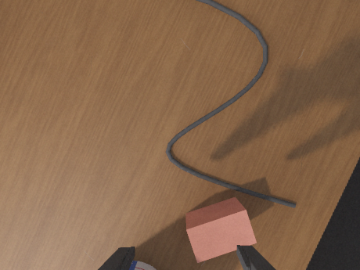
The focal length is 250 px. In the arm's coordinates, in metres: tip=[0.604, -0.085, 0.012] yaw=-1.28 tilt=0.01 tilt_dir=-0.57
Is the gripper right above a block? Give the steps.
Block: pixel (218, 229)
Where the gripper would land: (185, 204)
Error right in the picture ≈ 0.027 m
Error up in the picture ≈ -0.008 m
Picture right, in the arm's axes = (cos(yaw), sin(yaw)) = (cos(-1.28), sin(-1.28)) = (0.287, -0.958)
Picture up, in the arm's axes = (-sin(yaw), cos(yaw)) = (0.958, 0.287)
Move = error right × picture right + error up × picture up = 0.027 × (0.287, -0.958) + (-0.008) × (0.958, 0.287) = (0.000, -0.028) m
Goal = tip + move = (0.604, -0.085) + (0.000, -0.028) = (0.604, -0.113) m
Length of the move = √(0.000² + (-0.028)²) = 0.028 m
Lined up (within 0.02 m)? 0.028 ≥ 0.02, so no
